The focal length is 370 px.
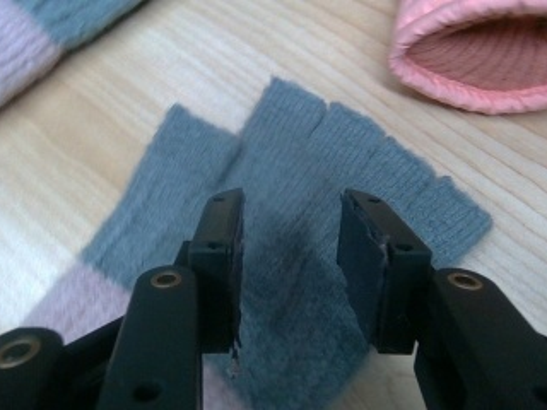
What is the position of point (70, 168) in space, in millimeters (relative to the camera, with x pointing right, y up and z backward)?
(-80, 15, -142)

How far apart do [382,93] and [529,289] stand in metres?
0.091

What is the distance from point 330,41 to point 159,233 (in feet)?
0.374

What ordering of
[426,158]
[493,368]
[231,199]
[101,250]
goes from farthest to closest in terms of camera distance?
[426,158] > [101,250] > [231,199] > [493,368]

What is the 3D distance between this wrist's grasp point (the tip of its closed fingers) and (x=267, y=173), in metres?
0.021

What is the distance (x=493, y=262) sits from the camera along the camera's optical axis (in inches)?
5.29

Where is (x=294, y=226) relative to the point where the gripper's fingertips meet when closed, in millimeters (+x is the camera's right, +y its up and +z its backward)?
(3, 2, 3)

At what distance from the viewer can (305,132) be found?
0.129 meters

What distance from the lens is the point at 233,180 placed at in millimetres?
120

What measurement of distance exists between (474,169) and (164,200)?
0.381 ft

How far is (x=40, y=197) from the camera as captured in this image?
0.452ft

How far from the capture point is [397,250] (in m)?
0.069

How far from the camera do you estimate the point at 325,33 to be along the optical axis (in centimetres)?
16.7

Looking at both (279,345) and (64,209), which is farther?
(64,209)

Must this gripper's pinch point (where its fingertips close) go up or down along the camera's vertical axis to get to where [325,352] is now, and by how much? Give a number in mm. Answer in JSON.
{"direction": "down", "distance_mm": 30}

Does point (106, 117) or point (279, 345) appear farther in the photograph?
point (106, 117)

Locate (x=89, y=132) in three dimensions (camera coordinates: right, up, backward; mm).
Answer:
(-75, 30, -148)

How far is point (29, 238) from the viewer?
132mm

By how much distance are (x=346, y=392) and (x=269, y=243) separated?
1.77 inches

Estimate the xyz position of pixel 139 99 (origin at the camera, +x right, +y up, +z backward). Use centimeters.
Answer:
(-5.7, 4.4, -15.4)

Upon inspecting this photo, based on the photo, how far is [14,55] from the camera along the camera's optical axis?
143 mm

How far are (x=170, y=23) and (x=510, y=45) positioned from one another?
0.139 metres

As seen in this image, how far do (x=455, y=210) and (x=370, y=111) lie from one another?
2.25 inches

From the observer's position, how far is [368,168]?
0.122 meters

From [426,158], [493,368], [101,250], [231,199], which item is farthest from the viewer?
[426,158]

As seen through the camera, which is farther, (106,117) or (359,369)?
(106,117)

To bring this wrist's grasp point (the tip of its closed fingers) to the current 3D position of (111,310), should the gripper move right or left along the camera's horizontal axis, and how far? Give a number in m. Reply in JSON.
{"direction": "left", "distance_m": 0.053}
